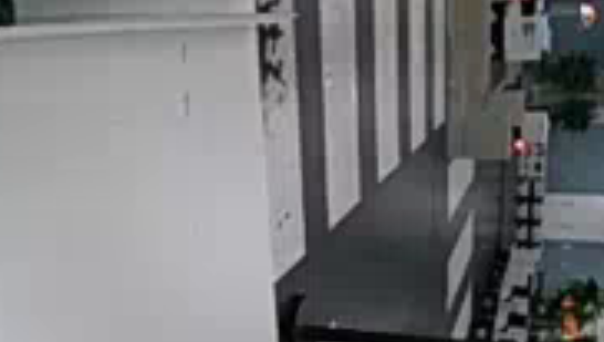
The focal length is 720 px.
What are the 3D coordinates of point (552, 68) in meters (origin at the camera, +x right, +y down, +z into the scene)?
(4.547, -1.854, 13.408)

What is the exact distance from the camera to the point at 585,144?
13.439 meters

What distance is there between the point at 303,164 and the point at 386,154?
4.911 feet

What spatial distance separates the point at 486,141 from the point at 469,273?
2463mm

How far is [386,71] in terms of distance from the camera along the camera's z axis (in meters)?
4.342

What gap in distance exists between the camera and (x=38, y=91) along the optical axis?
38.4 cm

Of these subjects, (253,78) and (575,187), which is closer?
(253,78)

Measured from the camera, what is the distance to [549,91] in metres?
13.472

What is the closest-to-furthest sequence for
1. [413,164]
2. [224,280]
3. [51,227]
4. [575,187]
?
[51,227] → [224,280] → [413,164] → [575,187]

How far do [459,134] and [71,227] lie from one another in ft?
21.175

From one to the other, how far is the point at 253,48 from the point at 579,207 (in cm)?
1392.7

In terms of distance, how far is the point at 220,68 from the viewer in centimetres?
58.3

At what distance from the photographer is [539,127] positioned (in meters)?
12.475

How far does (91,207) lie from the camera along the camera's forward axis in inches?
16.88

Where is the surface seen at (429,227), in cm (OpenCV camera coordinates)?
(105.2, 47.4, 597.9)

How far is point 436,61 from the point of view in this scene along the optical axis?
230.76 inches

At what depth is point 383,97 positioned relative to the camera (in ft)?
13.931

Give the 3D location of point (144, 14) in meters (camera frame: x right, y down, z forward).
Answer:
(-0.106, -0.104, 0.489)

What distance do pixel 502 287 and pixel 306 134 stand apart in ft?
26.952

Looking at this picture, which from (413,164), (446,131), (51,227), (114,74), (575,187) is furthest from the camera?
(575,187)

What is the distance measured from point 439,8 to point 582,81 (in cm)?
830.4

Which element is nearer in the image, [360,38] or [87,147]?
[87,147]

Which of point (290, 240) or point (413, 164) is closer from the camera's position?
point (290, 240)
